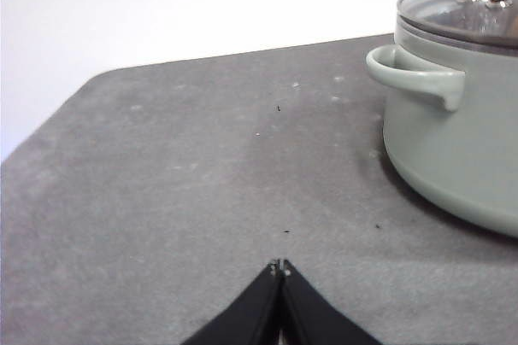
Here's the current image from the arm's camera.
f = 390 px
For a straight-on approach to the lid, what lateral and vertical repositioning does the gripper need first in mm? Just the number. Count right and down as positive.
(+184, -93)

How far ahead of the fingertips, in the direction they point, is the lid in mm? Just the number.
266

